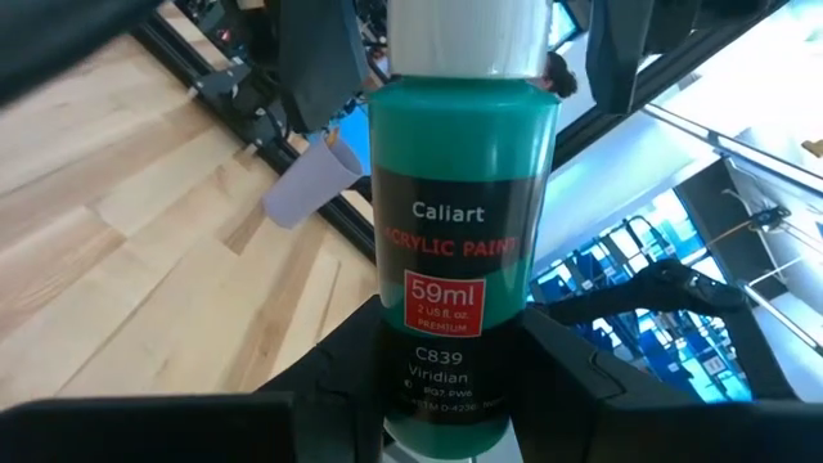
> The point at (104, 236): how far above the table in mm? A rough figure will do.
It's 0 mm up.
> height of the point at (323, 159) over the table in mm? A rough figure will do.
Its height is 115 mm.
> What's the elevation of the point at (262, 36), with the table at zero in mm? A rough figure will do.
Its height is 264 mm.
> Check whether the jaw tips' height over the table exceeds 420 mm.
no
